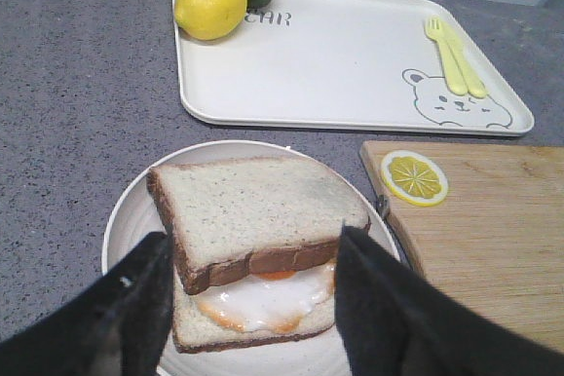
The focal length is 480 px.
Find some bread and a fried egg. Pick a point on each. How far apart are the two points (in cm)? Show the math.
Bread: at (243, 217), depth ≈ 30.5 cm
Fried egg: at (268, 301), depth ≈ 29.6 cm
Difference in the image plane ≈ 5.3 cm
Depth difference = 30.5 - 29.6 = 0.9 cm
Straight-line distance = sqrt(difference in the image plane^2 + depth difference^2) = sqrt(5.3^2 + 0.9^2) = 5.4 cm
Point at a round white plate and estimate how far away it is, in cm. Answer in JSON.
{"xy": [307, 369], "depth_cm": 29.3}
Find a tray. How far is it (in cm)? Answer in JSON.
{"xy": [331, 57], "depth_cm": 54.3}
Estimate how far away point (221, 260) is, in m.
0.273
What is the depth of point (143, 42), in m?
0.494
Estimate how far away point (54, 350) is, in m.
0.068
